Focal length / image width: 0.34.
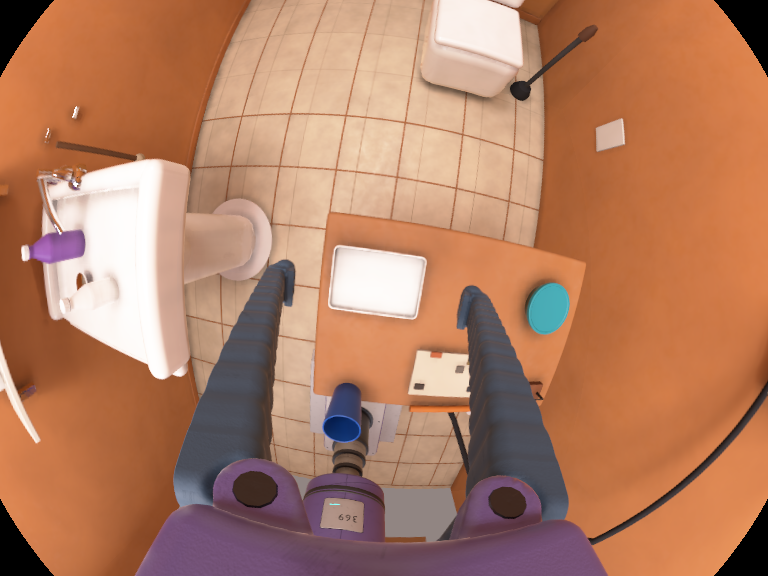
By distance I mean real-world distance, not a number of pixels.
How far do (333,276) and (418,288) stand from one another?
0.16 meters

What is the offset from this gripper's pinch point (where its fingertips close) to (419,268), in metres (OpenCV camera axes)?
(0.074, -0.041, 0.189)

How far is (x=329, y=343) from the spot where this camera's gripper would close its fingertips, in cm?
26.9

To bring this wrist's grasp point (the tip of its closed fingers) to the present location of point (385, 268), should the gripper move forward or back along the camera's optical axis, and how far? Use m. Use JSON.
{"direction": "forward", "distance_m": 0.188}

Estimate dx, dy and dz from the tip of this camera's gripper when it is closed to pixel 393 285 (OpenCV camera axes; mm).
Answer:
(25, -9, 196)

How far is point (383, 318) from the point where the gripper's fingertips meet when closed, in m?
0.22

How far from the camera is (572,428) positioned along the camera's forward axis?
752 millimetres

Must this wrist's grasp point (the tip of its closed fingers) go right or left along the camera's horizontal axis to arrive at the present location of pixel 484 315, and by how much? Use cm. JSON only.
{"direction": "right", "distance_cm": 9.0}

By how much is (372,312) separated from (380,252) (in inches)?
4.49

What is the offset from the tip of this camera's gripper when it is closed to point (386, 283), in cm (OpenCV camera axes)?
(1.2, -1.3, 19.4)

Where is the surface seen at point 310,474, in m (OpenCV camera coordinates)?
(-0.566, 1.436, 1.627)

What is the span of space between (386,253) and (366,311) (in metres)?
0.12

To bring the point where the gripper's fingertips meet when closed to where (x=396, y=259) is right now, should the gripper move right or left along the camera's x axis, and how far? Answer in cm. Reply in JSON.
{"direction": "right", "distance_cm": 3.0}

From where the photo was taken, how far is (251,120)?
3.632 feet

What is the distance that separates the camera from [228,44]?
0.95m

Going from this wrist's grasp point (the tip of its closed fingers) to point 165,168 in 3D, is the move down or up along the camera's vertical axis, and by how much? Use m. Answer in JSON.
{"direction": "up", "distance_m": 0.220}

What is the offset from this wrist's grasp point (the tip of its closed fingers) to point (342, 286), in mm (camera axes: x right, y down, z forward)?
(-72, -7, 194)

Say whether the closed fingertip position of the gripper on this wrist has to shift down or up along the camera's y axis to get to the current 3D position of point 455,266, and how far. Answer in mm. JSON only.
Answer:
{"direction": "up", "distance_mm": 46}

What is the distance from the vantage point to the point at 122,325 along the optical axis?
16.04 inches

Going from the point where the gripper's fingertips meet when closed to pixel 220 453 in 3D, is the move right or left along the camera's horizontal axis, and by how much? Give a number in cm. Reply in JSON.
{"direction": "left", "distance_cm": 3.2}
